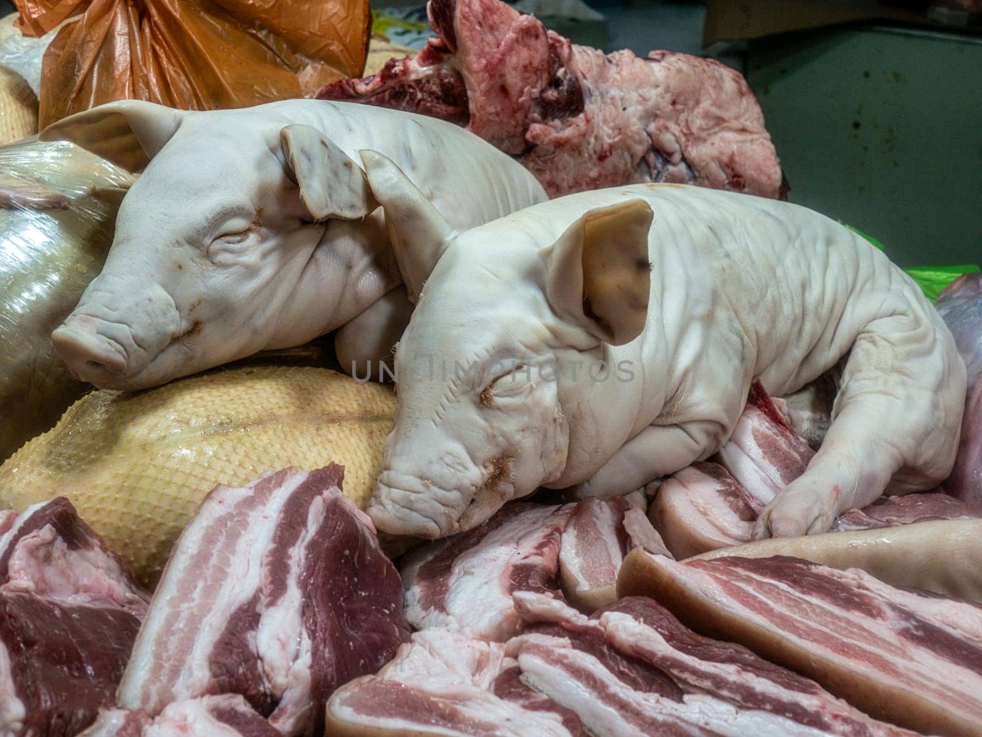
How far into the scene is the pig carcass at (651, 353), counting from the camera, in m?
Around 0.912m
